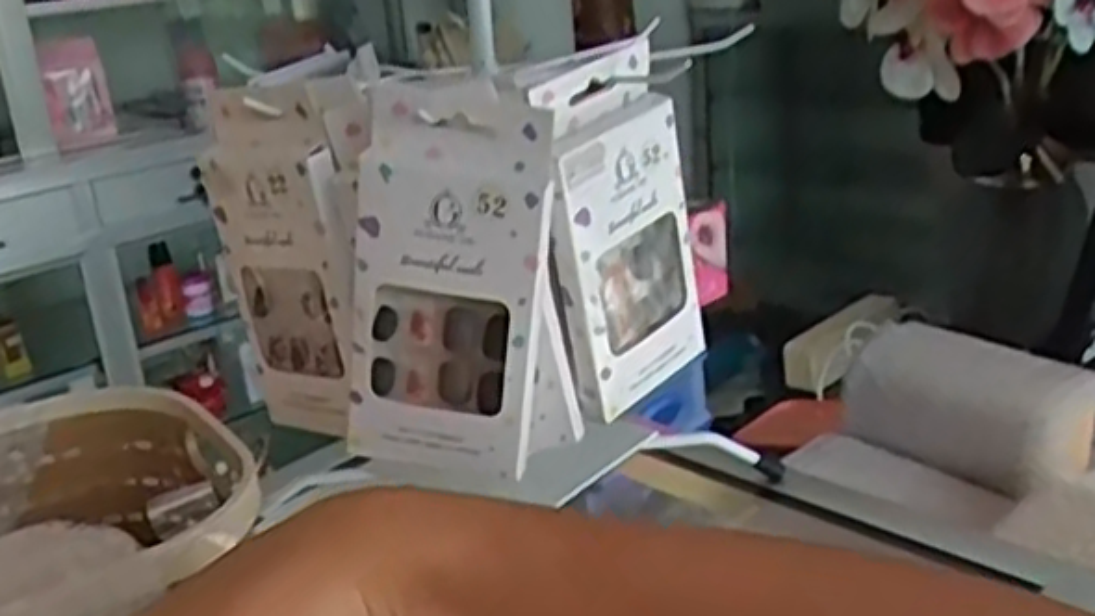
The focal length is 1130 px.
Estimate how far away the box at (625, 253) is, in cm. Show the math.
Opposite edges: (583, 50), (647, 397)
Real size ≈ 14.5 cm
Apparent size = √((647 − 583)² + (397 − 50)²) = 353 px
Distance from the camera = focal length × real size ÷ apparent size = 1130 × 14.5 ÷ 353 = 46.4 cm
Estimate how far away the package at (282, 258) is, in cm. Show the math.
Opposite edges: (246, 87), (333, 435)
Real size ≈ 14.6 cm
Apparent size = √((333 − 246)² + (435 − 87)²) = 359 px
Distance from the camera = focal length × real size ÷ apparent size = 1130 × 14.6 ÷ 359 = 46.0 cm
